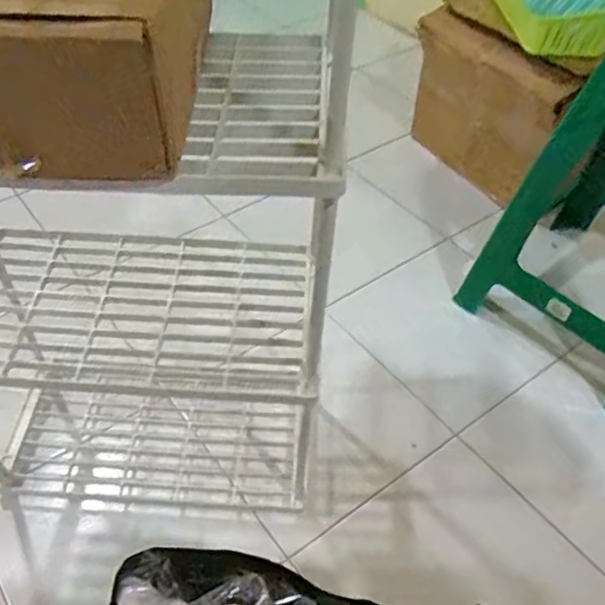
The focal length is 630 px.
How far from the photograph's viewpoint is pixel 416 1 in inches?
73.67

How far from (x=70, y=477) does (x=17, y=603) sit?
0.16 m

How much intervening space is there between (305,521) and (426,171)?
2.596ft

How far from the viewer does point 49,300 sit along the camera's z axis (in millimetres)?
686

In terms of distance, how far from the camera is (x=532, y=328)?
41.60 inches

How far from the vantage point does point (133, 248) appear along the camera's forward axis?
0.74m

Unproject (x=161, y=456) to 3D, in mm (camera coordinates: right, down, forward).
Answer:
(-195, 213, 851)

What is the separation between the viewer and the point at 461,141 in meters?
1.30

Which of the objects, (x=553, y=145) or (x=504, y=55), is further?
(x=504, y=55)

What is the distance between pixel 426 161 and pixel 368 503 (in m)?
0.76

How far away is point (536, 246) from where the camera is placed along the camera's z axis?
1.16 metres

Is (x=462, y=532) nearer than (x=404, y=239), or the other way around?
(x=462, y=532)

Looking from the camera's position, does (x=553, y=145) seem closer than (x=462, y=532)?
No

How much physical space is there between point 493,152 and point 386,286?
40.2 centimetres

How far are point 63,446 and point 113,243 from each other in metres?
0.31

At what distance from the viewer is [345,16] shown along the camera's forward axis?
1.198 ft

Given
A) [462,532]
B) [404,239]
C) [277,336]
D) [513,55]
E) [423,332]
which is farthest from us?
[404,239]

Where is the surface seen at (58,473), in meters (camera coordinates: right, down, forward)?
(-0.329, 0.231, 0.822)

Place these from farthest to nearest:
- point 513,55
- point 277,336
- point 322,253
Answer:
1. point 513,55
2. point 277,336
3. point 322,253

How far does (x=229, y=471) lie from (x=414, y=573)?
0.26 metres

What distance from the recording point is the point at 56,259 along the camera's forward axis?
0.72 meters

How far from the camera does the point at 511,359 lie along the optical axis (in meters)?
1.00

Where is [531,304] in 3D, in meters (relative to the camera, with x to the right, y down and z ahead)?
(0.369, 0.005, 1.032)
